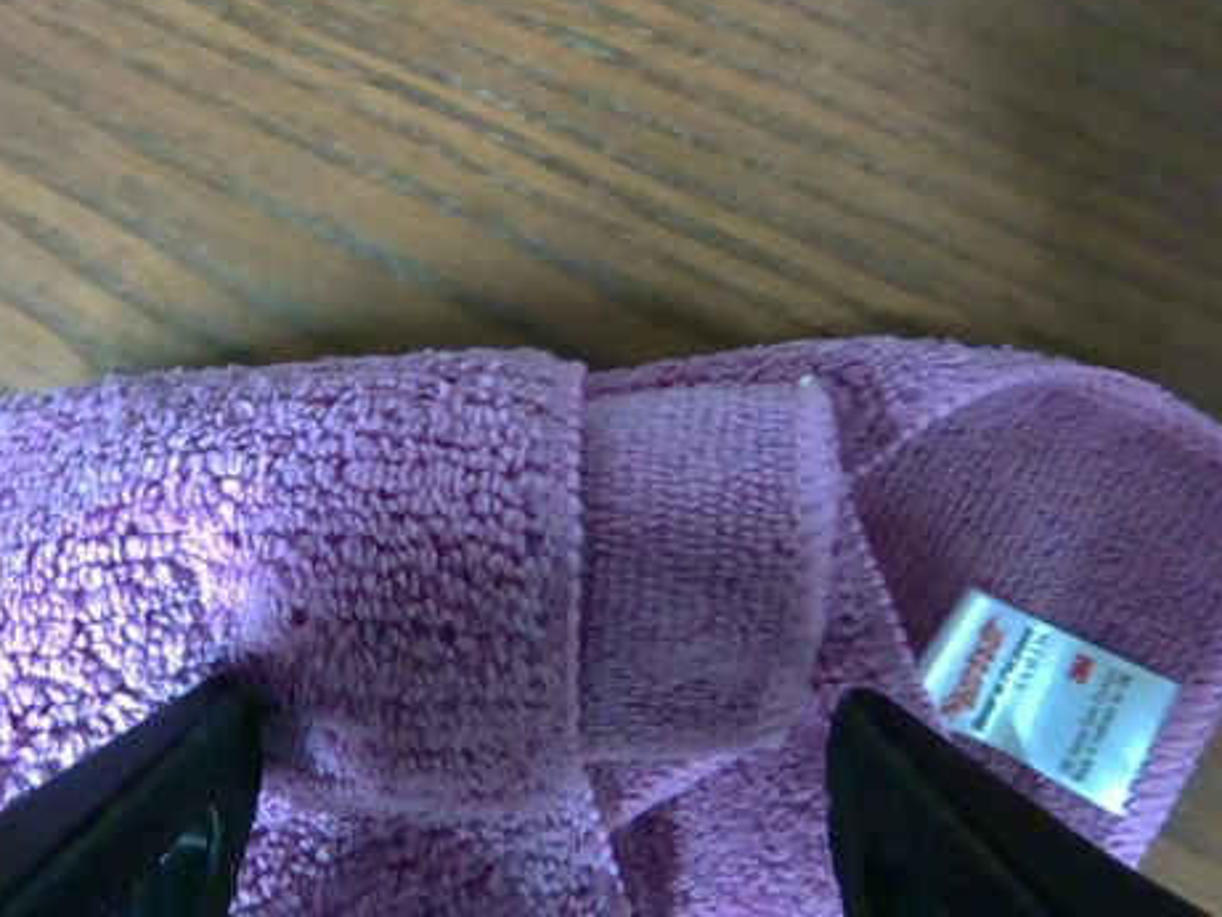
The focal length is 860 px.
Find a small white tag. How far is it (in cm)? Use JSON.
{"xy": [1037, 693], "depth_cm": 11.9}
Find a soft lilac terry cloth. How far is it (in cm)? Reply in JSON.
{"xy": [560, 576], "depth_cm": 9.8}
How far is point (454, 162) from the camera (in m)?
0.141
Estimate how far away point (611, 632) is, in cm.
10.3
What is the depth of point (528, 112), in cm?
14.0
